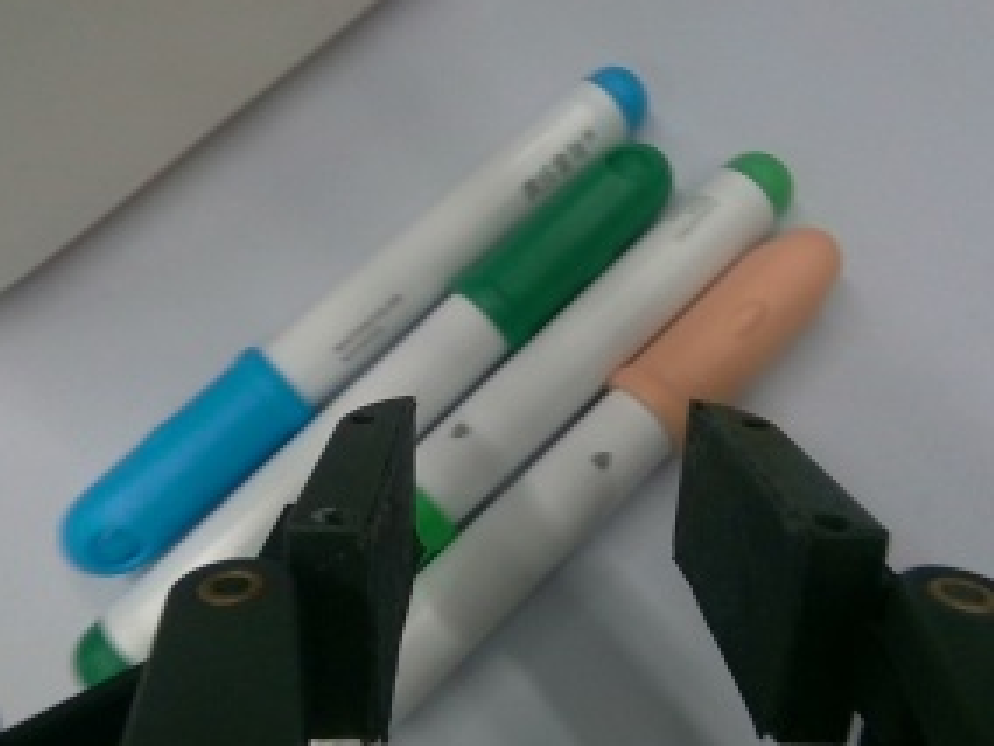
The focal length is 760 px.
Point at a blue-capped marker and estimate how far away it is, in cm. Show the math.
Position in the image: (201, 453)
Edges: (79, 562), (632, 77)
Size in pixels = sqrt((632 - 79)**2 + (562 - 77)**2) = 736 px
Physical size ~ 13.4 cm
Distance = focal length * physical size / size in pixels = 760 * 13.4 / 736 = 13.8 cm
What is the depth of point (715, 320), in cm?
13.0
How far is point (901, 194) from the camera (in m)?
0.15
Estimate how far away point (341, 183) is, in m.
0.16
